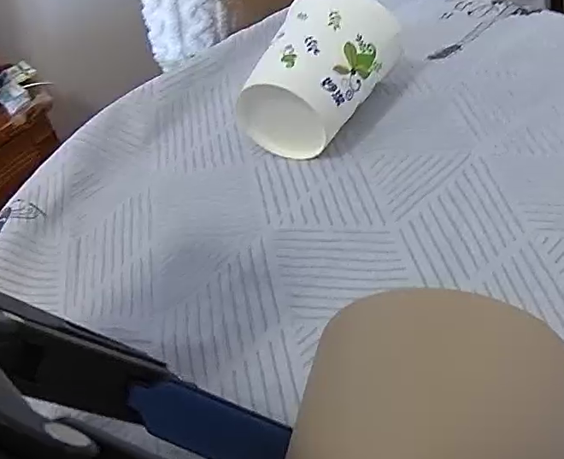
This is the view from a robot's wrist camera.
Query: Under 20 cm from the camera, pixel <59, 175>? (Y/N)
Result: N
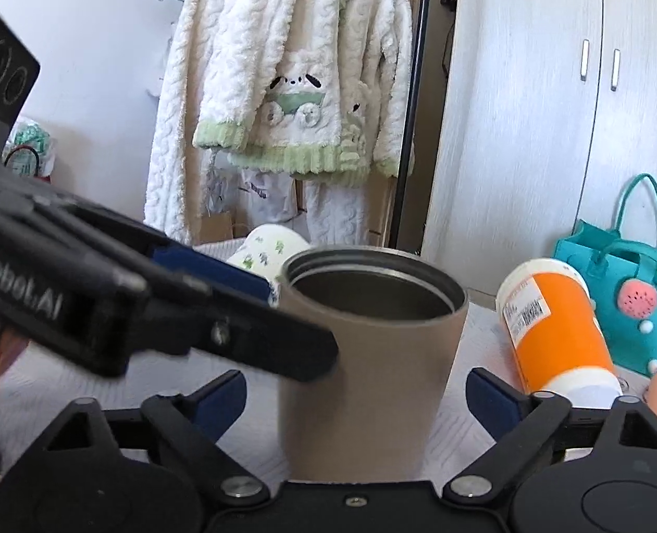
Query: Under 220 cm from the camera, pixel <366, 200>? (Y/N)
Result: Y
